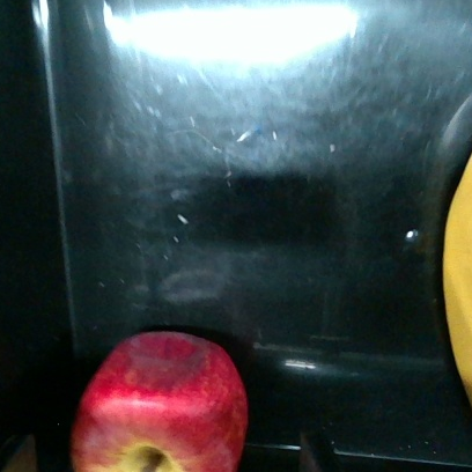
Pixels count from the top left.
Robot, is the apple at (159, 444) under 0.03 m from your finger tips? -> Yep
